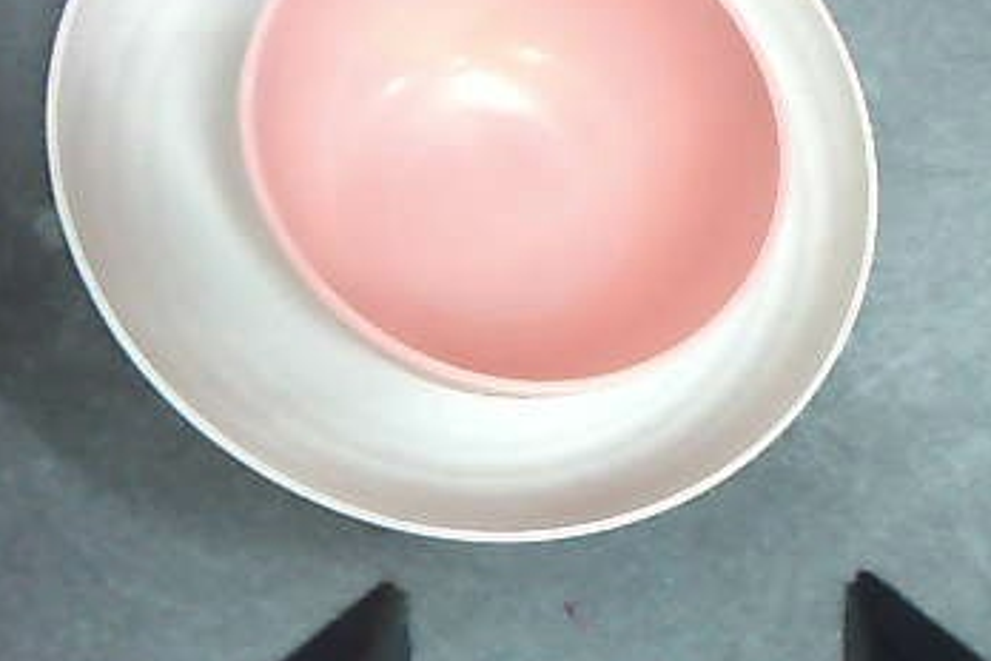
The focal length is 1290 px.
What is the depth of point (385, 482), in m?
0.283
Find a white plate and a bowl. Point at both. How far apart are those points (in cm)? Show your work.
White plate: pixel (189, 277), depth ≈ 29.2 cm
Bowl: pixel (511, 126), depth ≈ 33.9 cm
Offset across the image ≈ 7.9 cm
Depth offset = 33.9 − 29.2 = 4.7 cm
Total distance = √(offset across the image² + depth offset²) = √(7.9² + 4.7²) = 9.2 cm
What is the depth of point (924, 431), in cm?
35.2
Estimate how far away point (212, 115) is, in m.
0.300
